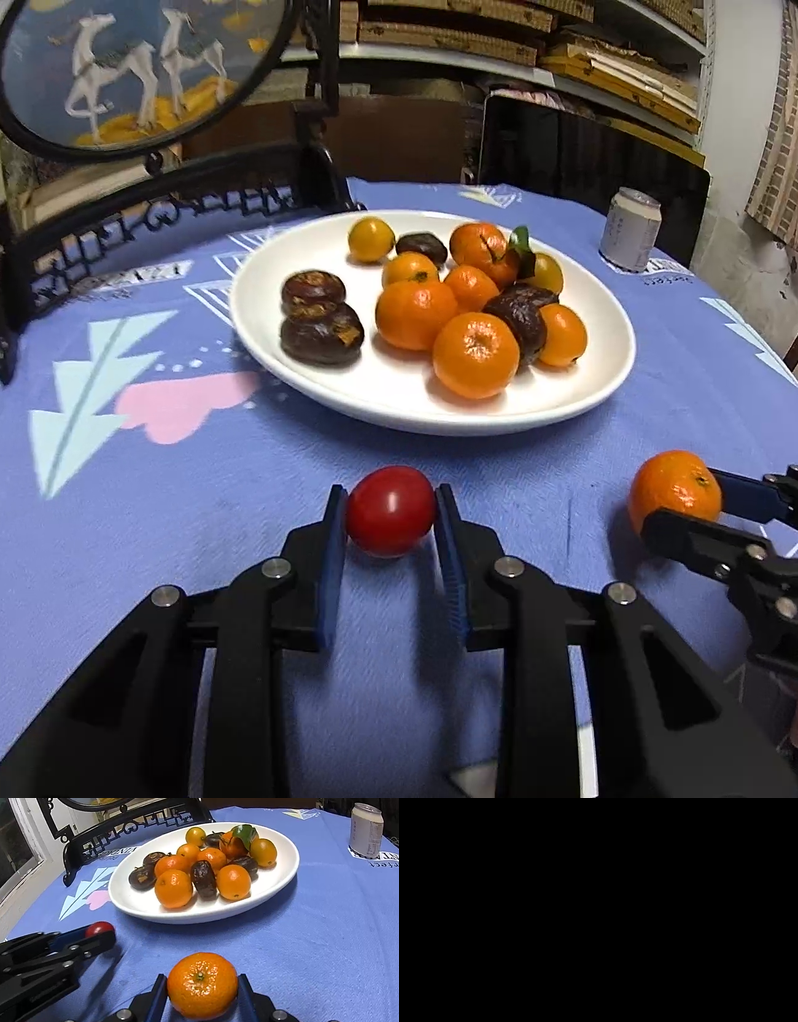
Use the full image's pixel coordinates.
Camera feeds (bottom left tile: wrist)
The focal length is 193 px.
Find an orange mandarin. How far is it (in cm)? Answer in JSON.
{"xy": [202, 986], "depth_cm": 10.3}
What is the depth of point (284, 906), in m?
0.190
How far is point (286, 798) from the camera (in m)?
0.775
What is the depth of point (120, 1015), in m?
0.072
